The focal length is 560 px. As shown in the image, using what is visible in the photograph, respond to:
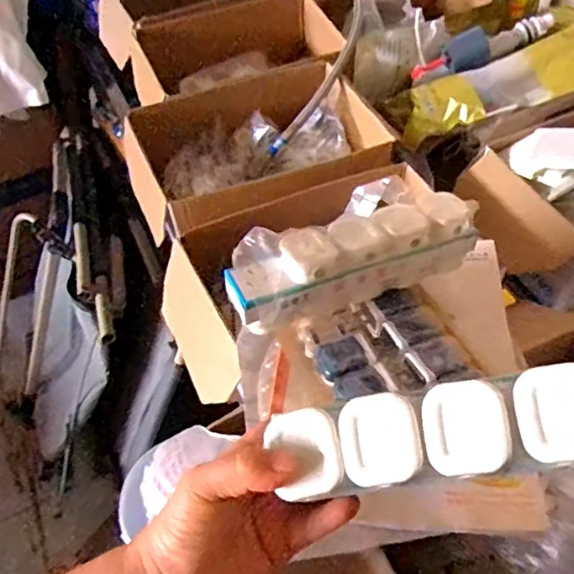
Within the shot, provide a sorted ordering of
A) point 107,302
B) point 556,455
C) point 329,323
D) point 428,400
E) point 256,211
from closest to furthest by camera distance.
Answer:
point 556,455 < point 428,400 < point 329,323 < point 256,211 < point 107,302

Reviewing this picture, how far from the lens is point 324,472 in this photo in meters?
0.28

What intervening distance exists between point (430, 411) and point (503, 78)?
0.69 meters

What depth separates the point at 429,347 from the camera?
44.4cm

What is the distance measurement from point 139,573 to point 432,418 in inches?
6.75

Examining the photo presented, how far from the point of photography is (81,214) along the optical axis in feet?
3.86

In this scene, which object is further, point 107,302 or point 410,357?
point 107,302

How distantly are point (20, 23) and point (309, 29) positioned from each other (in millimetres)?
737

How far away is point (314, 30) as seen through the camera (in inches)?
41.60

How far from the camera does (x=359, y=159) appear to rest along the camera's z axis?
0.74 m

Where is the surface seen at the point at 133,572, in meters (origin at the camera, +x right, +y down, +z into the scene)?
(-0.080, 0.149, 0.288)

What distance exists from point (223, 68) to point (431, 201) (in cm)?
66.9

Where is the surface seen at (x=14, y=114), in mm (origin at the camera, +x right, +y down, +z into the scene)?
(-598, -375, 1293)

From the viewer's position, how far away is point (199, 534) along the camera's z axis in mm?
284

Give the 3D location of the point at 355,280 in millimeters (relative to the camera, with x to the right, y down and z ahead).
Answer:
(59, -4, 478)

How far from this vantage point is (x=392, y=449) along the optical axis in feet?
0.91

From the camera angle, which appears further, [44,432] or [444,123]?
[44,432]

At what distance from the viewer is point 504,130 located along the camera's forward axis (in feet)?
2.64

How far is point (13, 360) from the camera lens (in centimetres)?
144.4

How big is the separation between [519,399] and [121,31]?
4.001 feet

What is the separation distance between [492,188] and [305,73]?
14.29 inches

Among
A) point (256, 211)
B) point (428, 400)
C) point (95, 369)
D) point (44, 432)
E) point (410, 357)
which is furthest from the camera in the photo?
point (44, 432)

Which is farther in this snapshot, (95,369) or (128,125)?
(95,369)
